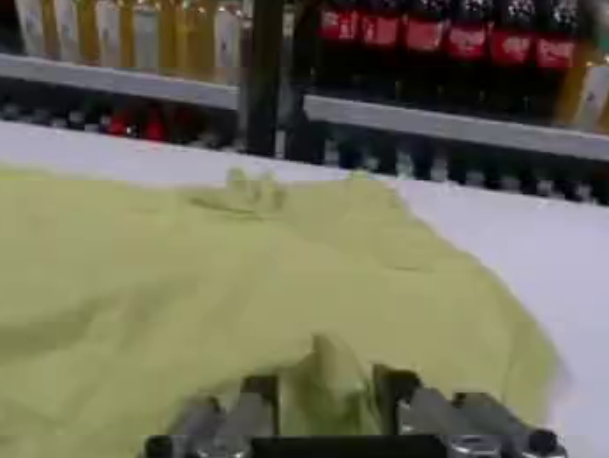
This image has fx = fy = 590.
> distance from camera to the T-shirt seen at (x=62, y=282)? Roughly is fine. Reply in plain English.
In camera coordinates, the T-shirt seen at (x=62, y=282) has a depth of 35 cm.
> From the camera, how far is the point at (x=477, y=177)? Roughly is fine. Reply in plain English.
The point at (x=477, y=177) appears at a camera distance of 117 cm.
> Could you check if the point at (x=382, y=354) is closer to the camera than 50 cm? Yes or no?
Yes
